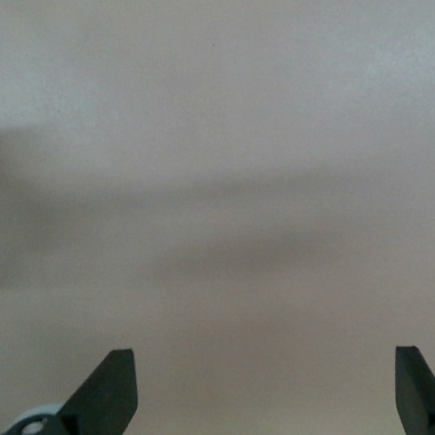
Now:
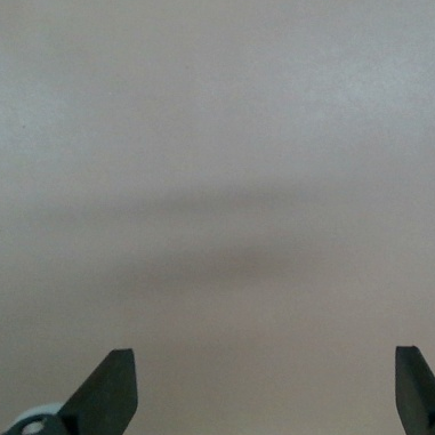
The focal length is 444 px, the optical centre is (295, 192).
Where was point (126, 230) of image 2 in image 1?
[159, 209]
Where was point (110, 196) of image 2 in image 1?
[142, 177]
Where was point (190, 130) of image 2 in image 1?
[218, 108]
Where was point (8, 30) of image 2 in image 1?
[40, 15]
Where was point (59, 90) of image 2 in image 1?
[91, 73]
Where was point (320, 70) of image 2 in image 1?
[348, 41]
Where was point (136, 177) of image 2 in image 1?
[167, 157]
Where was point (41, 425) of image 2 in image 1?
on the gripper
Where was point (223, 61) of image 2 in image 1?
[249, 36]
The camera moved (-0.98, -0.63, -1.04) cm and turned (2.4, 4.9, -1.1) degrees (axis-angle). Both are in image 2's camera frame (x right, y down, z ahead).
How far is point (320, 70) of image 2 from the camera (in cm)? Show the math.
Match in image 1: (348, 41)
Lens distortion: small
Corrected for the turn = (348, 41) rotated by (-2.4, -4.9, 1.1) degrees = (312, 63)
Shift in x = 312 - 320 = -8 px, too small to triangulate
Depth ≈ 60.4 cm
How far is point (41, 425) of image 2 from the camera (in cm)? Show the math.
Match in image 1: it moves with the camera, so can't triangulate
Depth ≈ 10.7 cm
